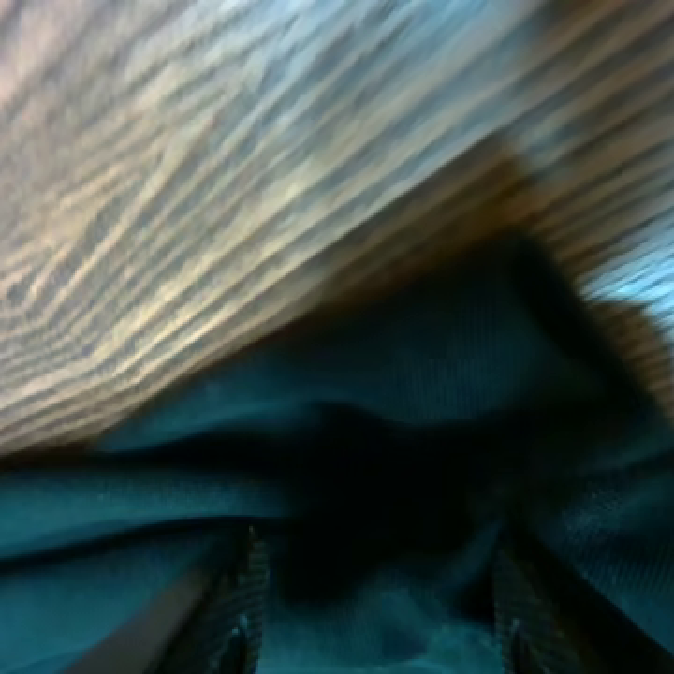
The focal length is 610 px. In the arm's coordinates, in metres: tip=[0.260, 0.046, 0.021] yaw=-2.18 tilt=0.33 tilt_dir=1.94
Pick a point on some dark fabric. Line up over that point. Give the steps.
Dark fabric: at (433, 424)
Spot straight below the gripper: (401, 438)
Offset right in the picture ≈ 0.005 m
Offset up in the picture ≈ 0.005 m
Picture right, in the arm's axes = (cos(yaw), sin(yaw)) = (cos(-2.18), sin(-2.18)) = (-0.572, -0.820)
Picture up, in the arm's axes = (-sin(yaw), cos(yaw)) = (0.820, -0.572)
Move = offset right × picture right + offset up × picture up = 0.005 × (-0.572, -0.820) + 0.005 × (0.820, -0.572) = (0.001, -0.007) m
Goal = tip + move = (0.260, 0.046) + (0.001, -0.007) = (0.261, 0.039) m
Length of the move = √(0.001² + (-0.007)²) = 0.007 m
Lined up before moving (within 0.02 m)? 0.007 < 0.02, so yes
